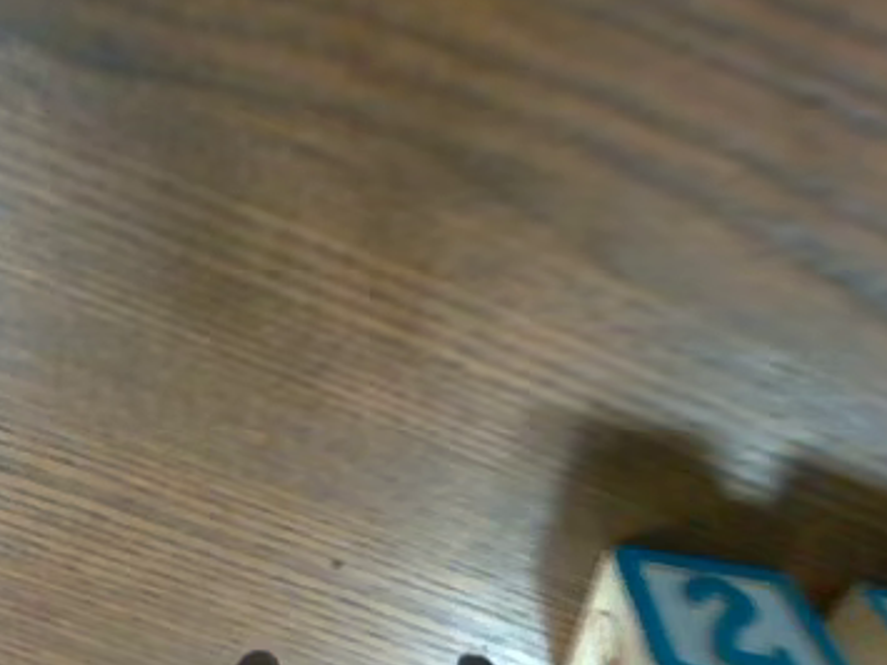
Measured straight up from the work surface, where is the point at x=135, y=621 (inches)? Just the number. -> 0.0
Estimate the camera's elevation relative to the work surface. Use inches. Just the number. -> 4.3
